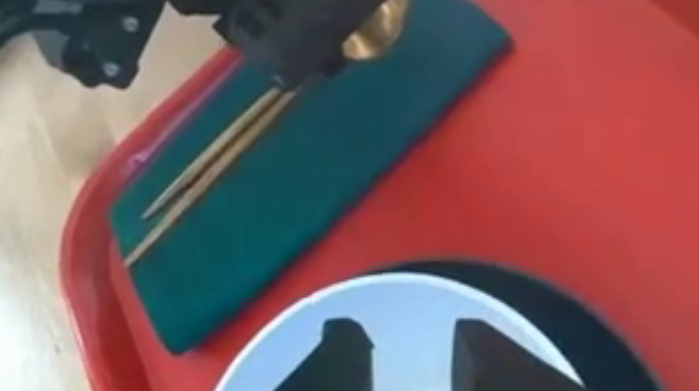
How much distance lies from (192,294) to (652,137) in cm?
24.0

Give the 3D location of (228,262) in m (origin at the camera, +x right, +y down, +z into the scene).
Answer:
(-0.064, 0.036, 0.389)

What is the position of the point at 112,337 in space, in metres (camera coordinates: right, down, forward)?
(-0.132, 0.079, 0.404)

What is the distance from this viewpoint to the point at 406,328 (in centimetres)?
26.1

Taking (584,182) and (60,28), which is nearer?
(60,28)

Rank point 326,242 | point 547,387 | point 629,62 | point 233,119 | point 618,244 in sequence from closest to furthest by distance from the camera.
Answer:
point 547,387 < point 618,244 < point 629,62 < point 326,242 < point 233,119

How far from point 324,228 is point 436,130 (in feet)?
0.24

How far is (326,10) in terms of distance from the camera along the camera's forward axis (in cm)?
26.0

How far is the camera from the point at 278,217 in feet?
1.26

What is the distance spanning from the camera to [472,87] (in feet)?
1.20

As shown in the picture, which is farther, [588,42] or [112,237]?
[112,237]

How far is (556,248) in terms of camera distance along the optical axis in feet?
1.02

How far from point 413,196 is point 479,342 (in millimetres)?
261

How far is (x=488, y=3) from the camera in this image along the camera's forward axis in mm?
383

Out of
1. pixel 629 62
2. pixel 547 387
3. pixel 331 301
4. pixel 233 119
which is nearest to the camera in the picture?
pixel 547 387

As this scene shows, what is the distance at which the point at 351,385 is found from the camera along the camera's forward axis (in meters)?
0.08

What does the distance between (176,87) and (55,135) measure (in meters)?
0.11

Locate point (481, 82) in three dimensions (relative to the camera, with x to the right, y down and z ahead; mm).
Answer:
(65, -55, 365)

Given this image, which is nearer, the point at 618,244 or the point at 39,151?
the point at 618,244

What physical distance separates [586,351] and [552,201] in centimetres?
7.5

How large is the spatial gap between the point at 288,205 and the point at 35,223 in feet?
0.70

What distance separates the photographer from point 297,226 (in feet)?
1.24

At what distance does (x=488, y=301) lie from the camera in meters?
0.23
